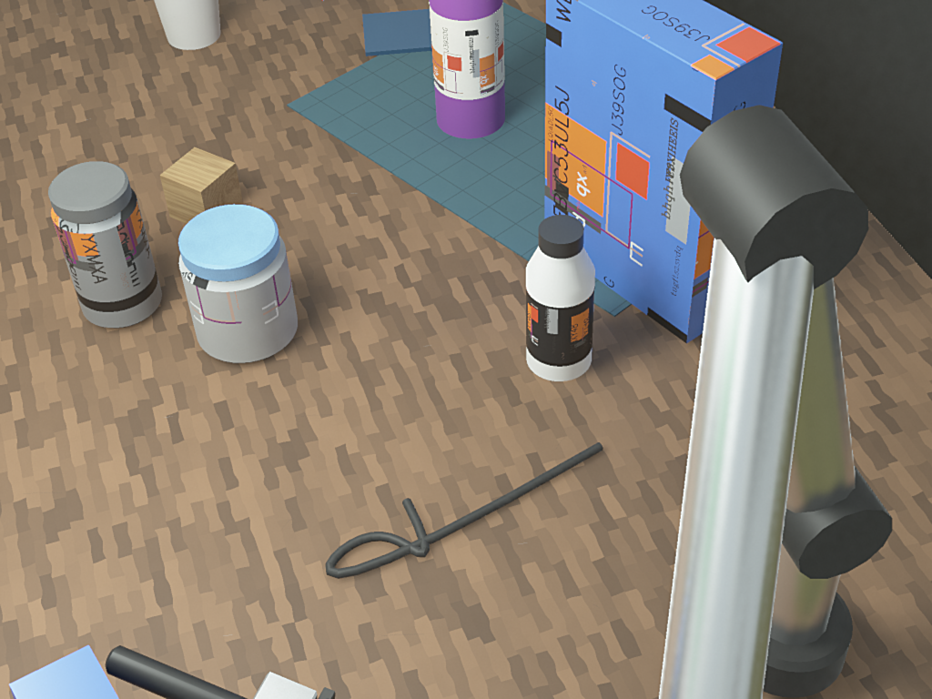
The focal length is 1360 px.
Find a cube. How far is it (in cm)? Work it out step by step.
Pixel: (199, 185)
Edge pixels: (164, 192), (237, 174)
Span in the image = √((237 − 164)² + (192 − 174)²) = 75 px
Real span ≈ 5.9 cm
Depth = focal length × real span ÷ span in the image = 1360 × 5.9 ÷ 75 = 107.0 cm
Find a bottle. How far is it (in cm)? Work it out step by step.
Pixel: (560, 301)
Edge pixels: (526, 298), (593, 298)
Span in the image = 593 − 526 = 67 px
Real span ≈ 4.5 cm
Depth = focal length × real span ÷ span in the image = 1360 × 4.5 ÷ 67 = 91.3 cm
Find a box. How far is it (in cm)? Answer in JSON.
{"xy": [641, 136], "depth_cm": 90.7}
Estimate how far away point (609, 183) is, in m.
0.961
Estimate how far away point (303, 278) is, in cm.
104.9
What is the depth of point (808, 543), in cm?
67.3
